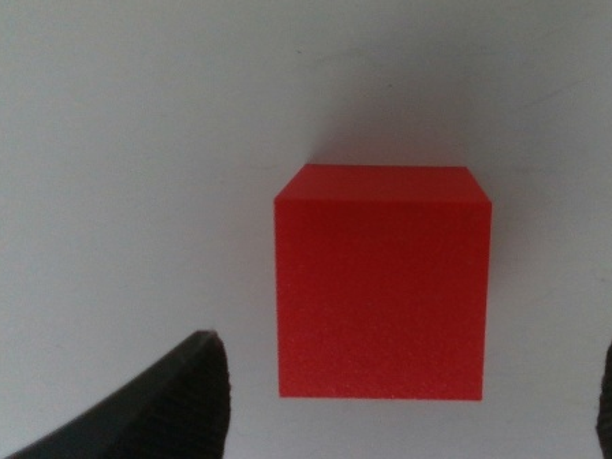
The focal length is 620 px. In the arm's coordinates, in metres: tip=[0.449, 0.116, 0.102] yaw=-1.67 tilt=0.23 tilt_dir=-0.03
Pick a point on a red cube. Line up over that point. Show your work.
Red cube: at (383, 227)
Going straight down, the gripper lands at: (407, 344)
Gap right in the picture: about -0.006 m
Gap up in the picture: about 0.028 m
Picture right, in the arm's axes = (cos(yaw), sin(yaw)) = (cos(-1.67), sin(-1.67)) = (-0.099, -0.995)
Picture up, in the arm's axes = (-sin(yaw), cos(yaw)) = (0.995, -0.099)
Move = gap right * picture right + gap up * picture up = -0.006 * (-0.099, -0.995) + 0.028 * (0.995, -0.099) = (0.028, 0.003) m
Goal = tip + move = (0.449, 0.116) + (0.028, 0.003) = (0.477, 0.119) m
Length of the move = sqrt(0.028^2 + 0.003^2) = 0.028 m
Lined up already (within 0.02 m)? 0.028 >= 0.02, so no
